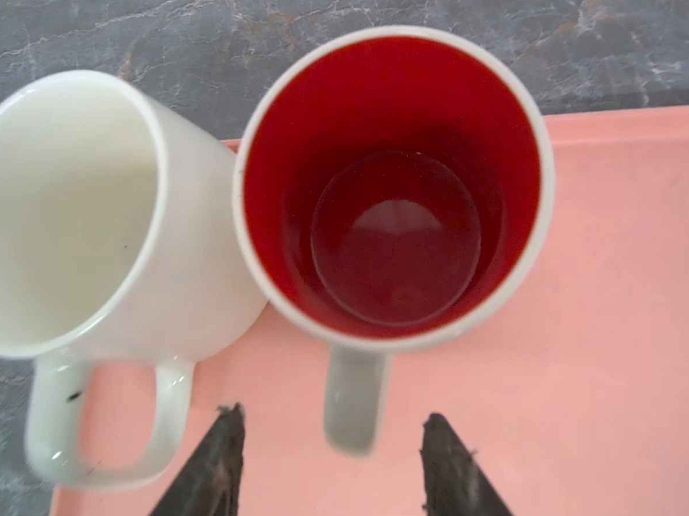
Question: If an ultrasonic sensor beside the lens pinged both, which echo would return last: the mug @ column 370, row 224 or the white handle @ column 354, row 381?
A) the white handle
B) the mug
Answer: B

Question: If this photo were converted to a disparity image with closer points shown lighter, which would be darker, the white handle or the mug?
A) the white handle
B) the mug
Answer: B

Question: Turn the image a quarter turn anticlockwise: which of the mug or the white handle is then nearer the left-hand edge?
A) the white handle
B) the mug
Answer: B

